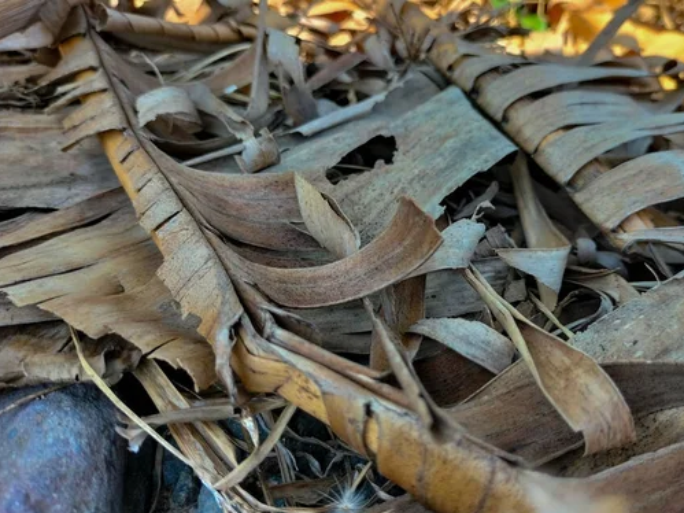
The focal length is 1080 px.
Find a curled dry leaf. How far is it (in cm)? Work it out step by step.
Location: (565, 376)
Opposite edges: (468, 272), (627, 442)
Span in the image = √((627 - 468)² + (442 - 272)²) = 233 px
True span ≈ 9.8 cm
Depth = focal length · true span / span in the image = 1080 · 9.8 / 233 = 45.4 cm
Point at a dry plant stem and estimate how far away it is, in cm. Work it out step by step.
Location: (122, 405)
Opposite edges: (70, 328), (193, 468)
Span in the image = √((193 - 70)² + (468 - 328)²) = 186 px
True span ≈ 9.1 cm
Depth = focal length · true span / span in the image = 1080 · 9.1 / 186 = 52.8 cm
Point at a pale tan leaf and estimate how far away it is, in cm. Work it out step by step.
Location: (347, 270)
Opposite edges: (235, 276), (440, 240)
Span in the image = √((440 - 235)² + (276 - 240)²) = 208 px
True span ≈ 9.7 cm
Depth = focal length · true span / span in the image = 1080 · 9.7 / 208 = 50.4 cm
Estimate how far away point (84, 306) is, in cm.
54.2
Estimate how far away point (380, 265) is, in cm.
50.1
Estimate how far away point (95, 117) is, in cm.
62.6
